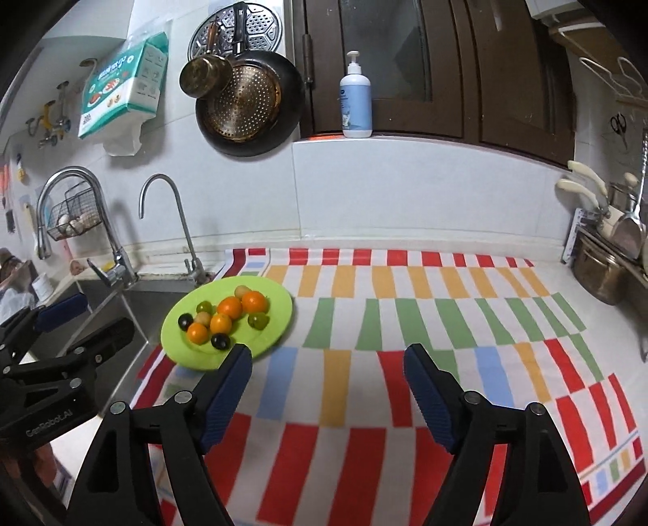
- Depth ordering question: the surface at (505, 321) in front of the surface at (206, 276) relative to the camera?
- Yes
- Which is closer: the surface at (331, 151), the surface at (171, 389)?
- The surface at (171, 389)
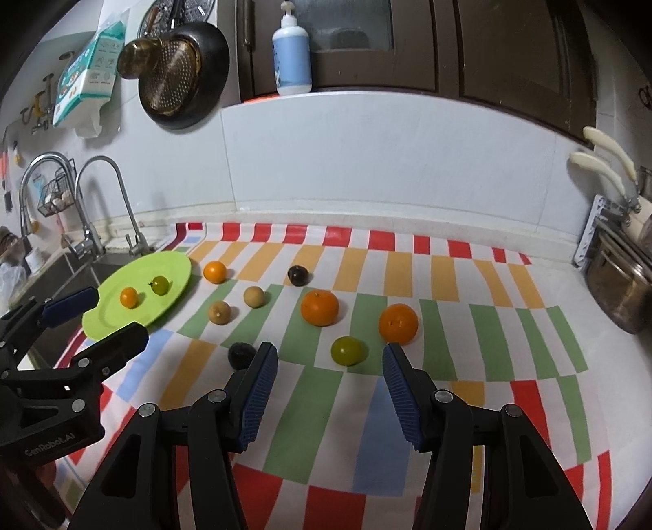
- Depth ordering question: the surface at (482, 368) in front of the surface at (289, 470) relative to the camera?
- No
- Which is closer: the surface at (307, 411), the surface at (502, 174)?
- The surface at (307, 411)
